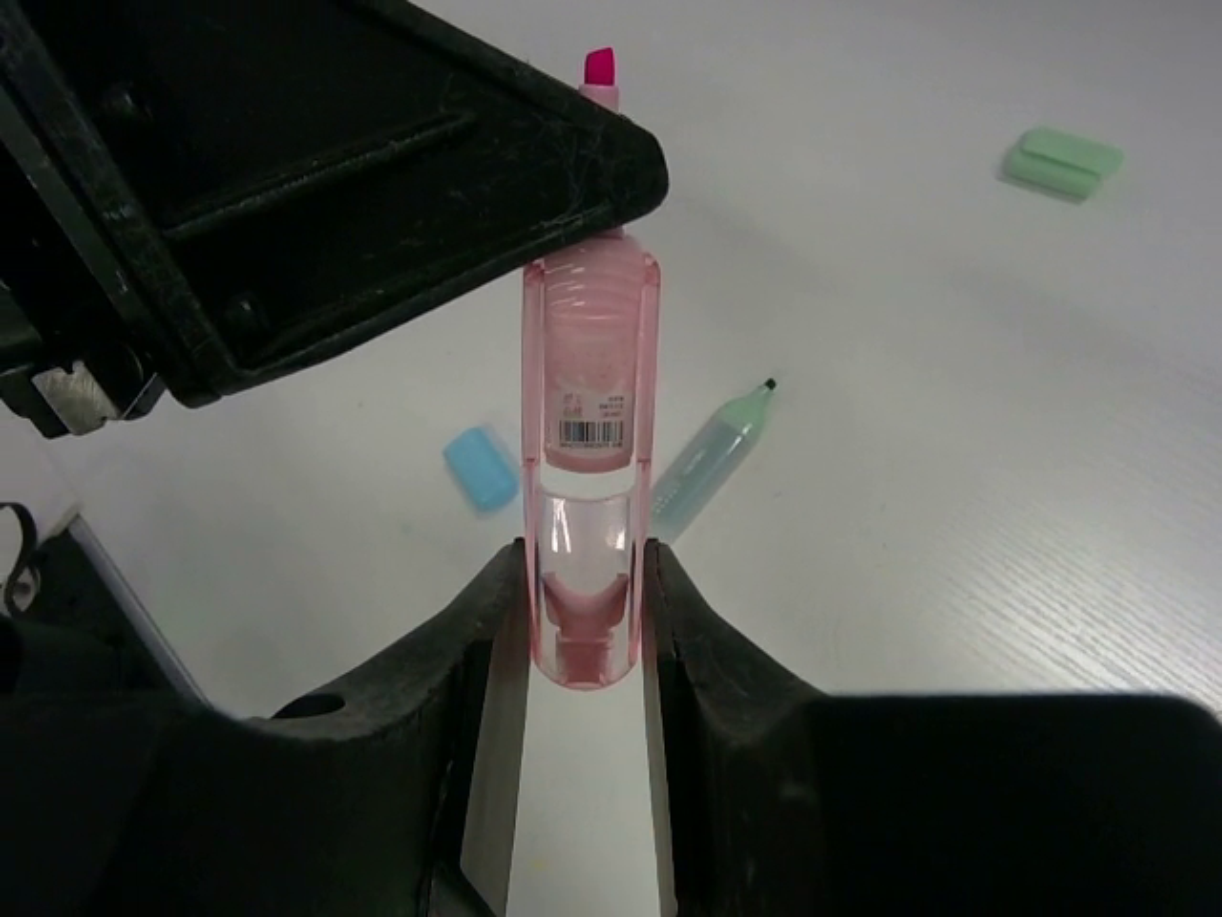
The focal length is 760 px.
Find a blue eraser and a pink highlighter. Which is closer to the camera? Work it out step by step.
Blue eraser: pixel (485, 476), depth ≈ 36.8 cm
Pink highlighter: pixel (592, 295), depth ≈ 13.3 cm
Compare the depths: 13.3 < 36.8
Closer: pink highlighter
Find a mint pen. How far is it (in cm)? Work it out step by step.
Pixel: (707, 463)
Edges: (693, 440), (731, 472)
Size in pixels = √((731 − 693)² + (472 − 440)²) = 50 px
True size ≈ 2.3 cm
Depth = focal length × true size / size in pixels = 760 × 2.3 / 50 = 35.0 cm
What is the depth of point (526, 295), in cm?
13.6
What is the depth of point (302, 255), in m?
0.112
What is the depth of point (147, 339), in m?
0.102
